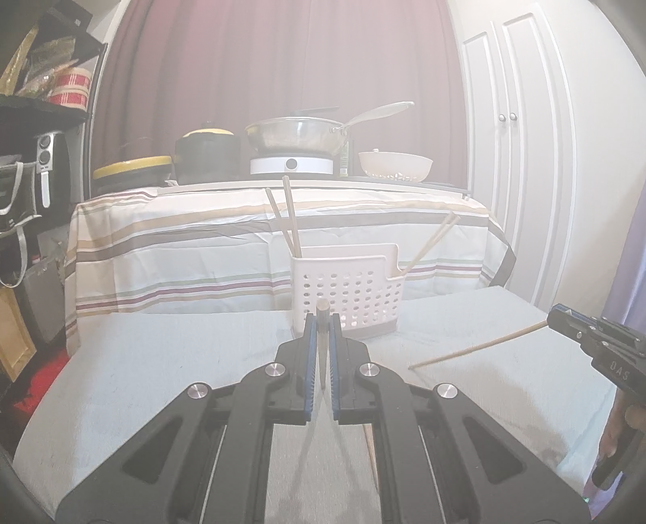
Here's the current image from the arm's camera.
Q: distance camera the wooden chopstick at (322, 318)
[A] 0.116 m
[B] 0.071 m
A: [A] 0.116 m
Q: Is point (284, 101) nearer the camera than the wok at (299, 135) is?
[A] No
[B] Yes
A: [A] No
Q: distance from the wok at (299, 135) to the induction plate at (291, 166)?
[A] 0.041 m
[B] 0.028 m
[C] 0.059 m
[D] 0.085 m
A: [D] 0.085 m
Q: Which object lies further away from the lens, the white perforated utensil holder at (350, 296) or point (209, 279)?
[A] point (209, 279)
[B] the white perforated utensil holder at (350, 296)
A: [A] point (209, 279)
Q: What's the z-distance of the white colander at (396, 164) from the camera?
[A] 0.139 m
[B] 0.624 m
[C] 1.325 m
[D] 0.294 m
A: [B] 0.624 m
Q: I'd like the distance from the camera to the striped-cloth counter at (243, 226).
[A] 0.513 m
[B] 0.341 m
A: [A] 0.513 m
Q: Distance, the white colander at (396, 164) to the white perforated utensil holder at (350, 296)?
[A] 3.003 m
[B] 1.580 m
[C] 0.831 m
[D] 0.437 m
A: [D] 0.437 m
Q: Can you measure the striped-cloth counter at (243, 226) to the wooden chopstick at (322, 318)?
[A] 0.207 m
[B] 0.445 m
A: [B] 0.445 m
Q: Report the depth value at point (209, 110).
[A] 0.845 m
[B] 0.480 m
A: [A] 0.845 m
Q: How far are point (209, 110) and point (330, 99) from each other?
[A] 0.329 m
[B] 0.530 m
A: [B] 0.530 m
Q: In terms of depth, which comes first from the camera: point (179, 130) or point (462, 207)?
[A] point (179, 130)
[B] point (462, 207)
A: [B] point (462, 207)
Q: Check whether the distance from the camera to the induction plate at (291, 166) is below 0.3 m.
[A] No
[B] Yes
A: [A] No
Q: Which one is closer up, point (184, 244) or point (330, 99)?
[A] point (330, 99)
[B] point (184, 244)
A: [B] point (184, 244)
